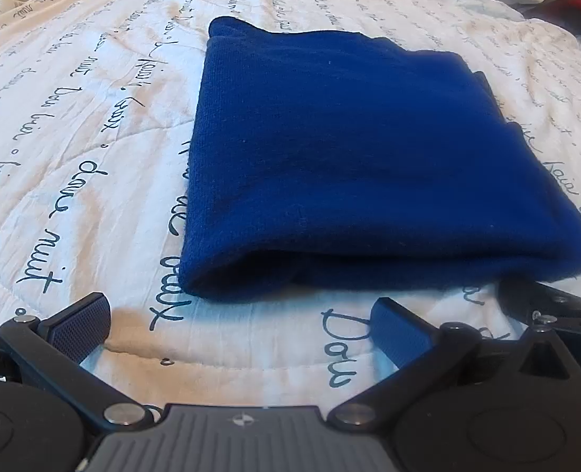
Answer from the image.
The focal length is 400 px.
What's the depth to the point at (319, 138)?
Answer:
18.6 centimeters
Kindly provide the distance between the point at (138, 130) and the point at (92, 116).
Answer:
4.4 centimeters
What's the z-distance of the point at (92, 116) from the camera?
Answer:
23.9 centimeters
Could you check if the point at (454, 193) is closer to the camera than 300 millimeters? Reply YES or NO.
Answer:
YES
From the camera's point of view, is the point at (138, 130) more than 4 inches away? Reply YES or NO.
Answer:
YES
